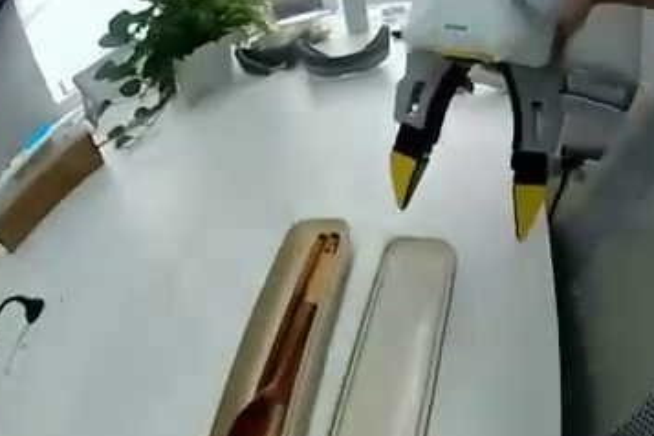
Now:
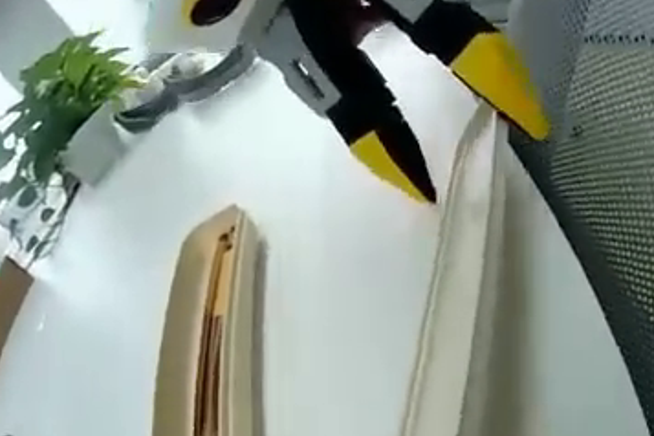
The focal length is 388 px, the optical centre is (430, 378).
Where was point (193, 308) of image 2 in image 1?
[284, 283]
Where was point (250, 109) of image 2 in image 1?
[360, 107]
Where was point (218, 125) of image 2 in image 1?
[327, 108]
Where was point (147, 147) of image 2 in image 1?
[254, 93]
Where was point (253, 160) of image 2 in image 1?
[358, 173]
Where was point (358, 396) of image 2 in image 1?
[394, 396]
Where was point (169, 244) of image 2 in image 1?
[266, 210]
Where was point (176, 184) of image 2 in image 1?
[281, 153]
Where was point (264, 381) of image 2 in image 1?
[330, 360]
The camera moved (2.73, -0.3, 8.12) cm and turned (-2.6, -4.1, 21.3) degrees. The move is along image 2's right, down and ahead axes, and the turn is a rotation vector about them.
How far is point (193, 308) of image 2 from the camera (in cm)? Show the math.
Same point in image 1: (284, 283)
Lens distortion: too large to triangulate
Estimated depth ≈ 19.0 cm
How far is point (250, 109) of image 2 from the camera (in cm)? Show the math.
Same point in image 1: (360, 107)
Lens distortion: too large to triangulate
Estimated depth ≈ 33.4 cm
